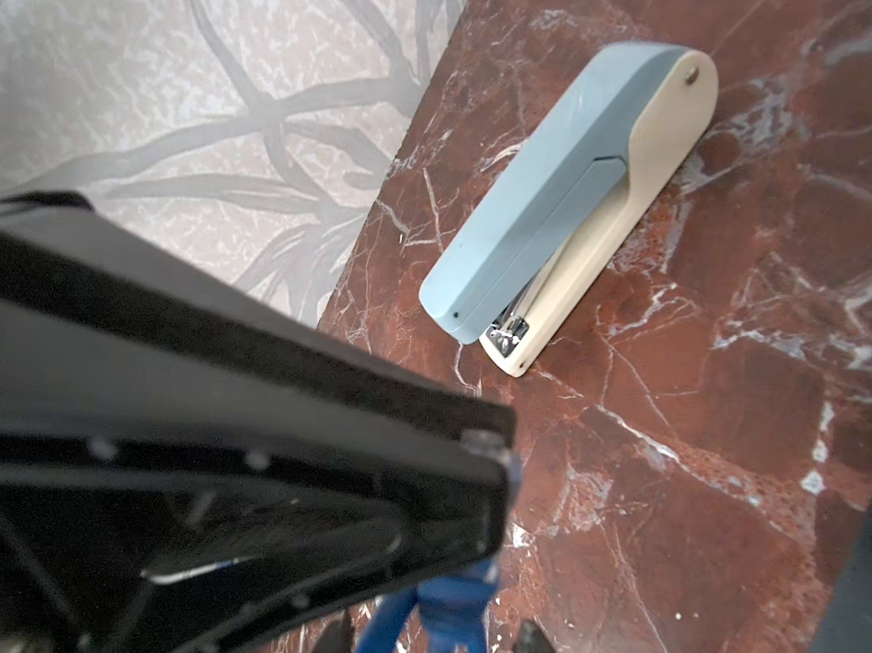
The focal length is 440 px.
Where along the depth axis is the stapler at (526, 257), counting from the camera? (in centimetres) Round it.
Depth: 21 cm.
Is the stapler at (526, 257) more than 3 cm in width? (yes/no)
yes
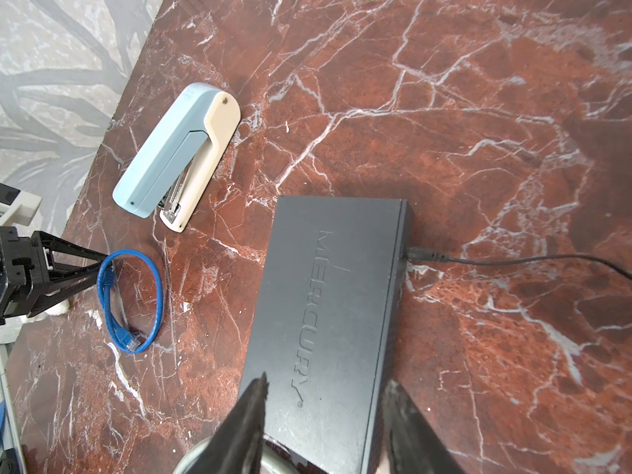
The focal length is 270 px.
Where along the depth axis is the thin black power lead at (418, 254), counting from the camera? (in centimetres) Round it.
Depth: 17 cm.
